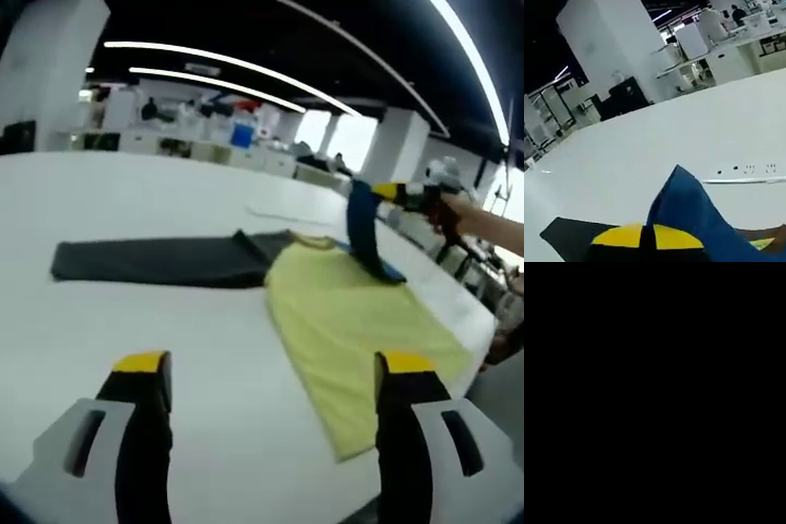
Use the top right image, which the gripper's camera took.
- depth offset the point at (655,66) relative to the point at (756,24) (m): 1.00
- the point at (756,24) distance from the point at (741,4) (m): 4.58
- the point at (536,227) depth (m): 0.51
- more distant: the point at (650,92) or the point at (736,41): point at (650,92)
